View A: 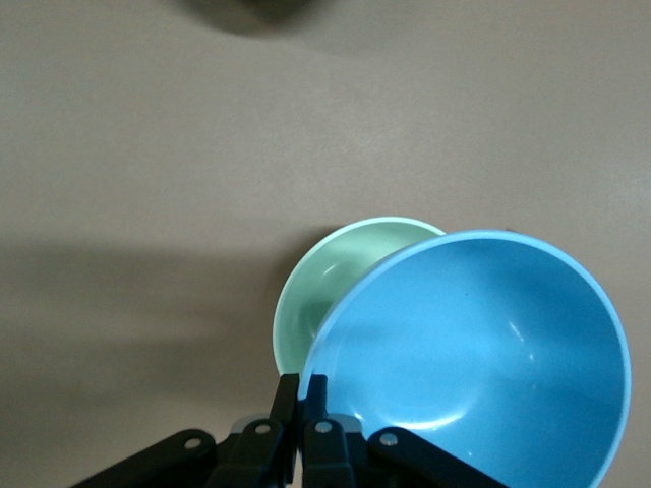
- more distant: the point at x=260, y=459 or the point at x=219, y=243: point at x=219, y=243
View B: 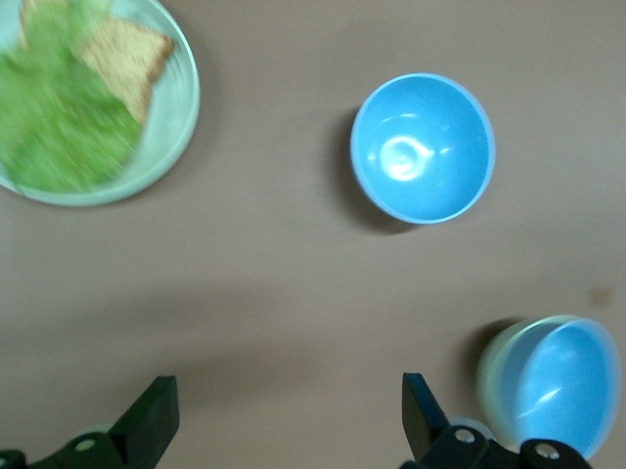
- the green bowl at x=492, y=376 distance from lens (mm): 358
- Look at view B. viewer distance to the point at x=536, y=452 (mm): 95
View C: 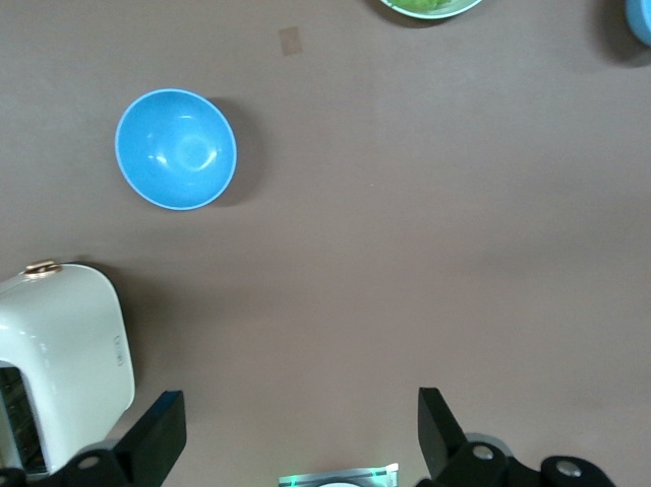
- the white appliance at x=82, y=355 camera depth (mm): 446
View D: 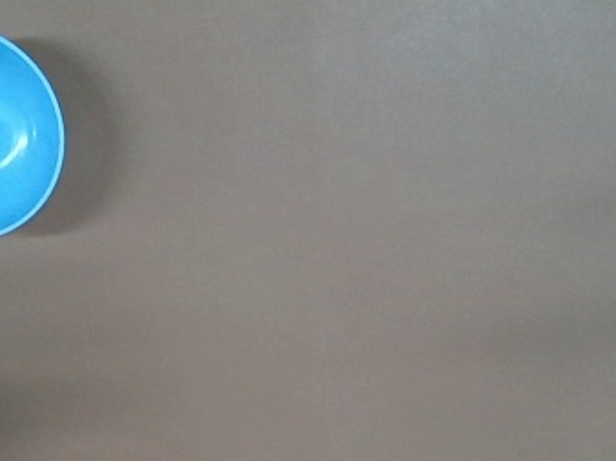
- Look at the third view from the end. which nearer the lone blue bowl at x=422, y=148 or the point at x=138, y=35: point at x=138, y=35
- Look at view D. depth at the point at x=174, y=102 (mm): 502
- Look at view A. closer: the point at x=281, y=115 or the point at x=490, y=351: point at x=490, y=351
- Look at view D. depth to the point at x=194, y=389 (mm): 536
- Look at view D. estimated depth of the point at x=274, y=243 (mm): 529
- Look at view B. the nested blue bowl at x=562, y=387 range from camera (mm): 393
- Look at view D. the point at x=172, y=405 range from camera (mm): 535
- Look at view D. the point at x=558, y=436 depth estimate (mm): 597
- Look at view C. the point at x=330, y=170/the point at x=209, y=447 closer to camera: point at x=330, y=170
